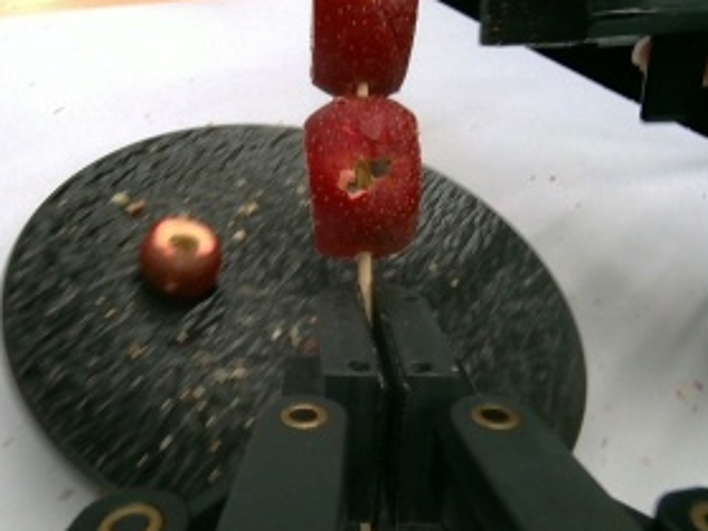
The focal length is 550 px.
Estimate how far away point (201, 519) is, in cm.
6.3
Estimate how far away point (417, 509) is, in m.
0.080
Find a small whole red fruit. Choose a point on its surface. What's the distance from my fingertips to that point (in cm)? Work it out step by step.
Where the fingertips would meet: pixel (357, 334), depth ≈ 11.4 cm
Small whole red fruit: pixel (181, 257), depth ≈ 19.3 cm
Ahead = object depth − fingertip depth = 19.3 − 11.4 = 7.9 cm
Right of the fingertips ≈ -5.5 cm
Down from the fingertips ≈ -2.1 cm
Straight-line distance = √(ahead² + right² + down²) = √(7.9² + (-5.5)² + (-2.1)²) = 9.9 cm
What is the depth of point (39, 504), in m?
0.153
